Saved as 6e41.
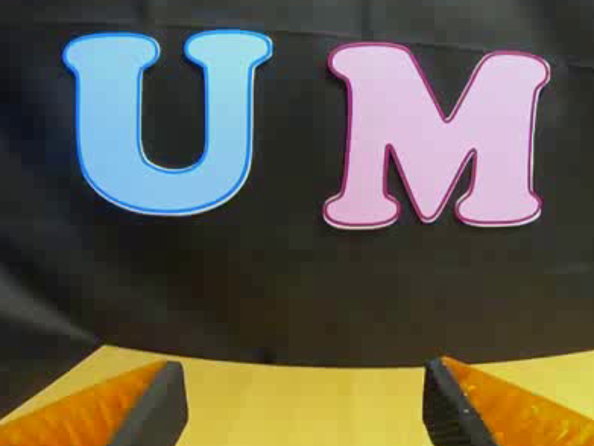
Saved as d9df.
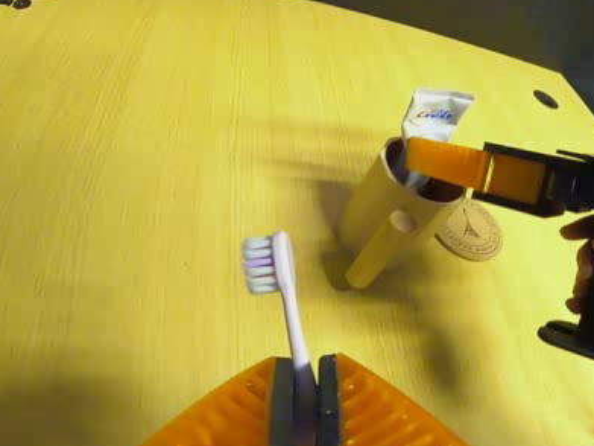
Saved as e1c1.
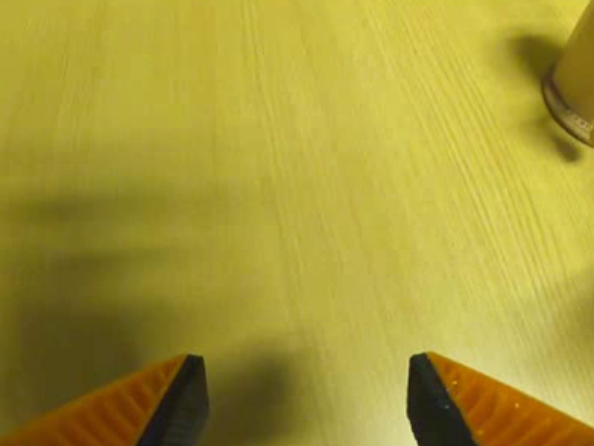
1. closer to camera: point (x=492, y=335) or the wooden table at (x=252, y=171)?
Looking at point (x=492, y=335) and the wooden table at (x=252, y=171), the camera sits closer to point (x=492, y=335).
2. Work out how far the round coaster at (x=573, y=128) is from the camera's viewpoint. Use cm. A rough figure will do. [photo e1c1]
The round coaster at (x=573, y=128) is at a depth of 30 cm.
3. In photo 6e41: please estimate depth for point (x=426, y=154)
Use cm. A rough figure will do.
The distance between the lens and point (x=426, y=154) is 70 cm.
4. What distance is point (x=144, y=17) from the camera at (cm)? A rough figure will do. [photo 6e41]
Measured from the camera, point (x=144, y=17) is 64 cm away.
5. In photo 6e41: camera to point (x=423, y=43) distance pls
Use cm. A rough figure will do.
From where the picture was taken, point (x=423, y=43) is about 66 cm away.
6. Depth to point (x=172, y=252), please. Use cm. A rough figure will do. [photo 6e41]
The camera is separated from point (x=172, y=252) by 75 cm.
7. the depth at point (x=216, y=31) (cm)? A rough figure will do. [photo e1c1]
The depth of point (x=216, y=31) is 33 cm.
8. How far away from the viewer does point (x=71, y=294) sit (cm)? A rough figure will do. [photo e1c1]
Point (x=71, y=294) has a depth from the camera of 25 cm.
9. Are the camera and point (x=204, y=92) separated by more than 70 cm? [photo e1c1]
No
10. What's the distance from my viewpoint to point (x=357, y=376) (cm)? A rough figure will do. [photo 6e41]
From the look of it, point (x=357, y=376) is 82 cm from the camera.
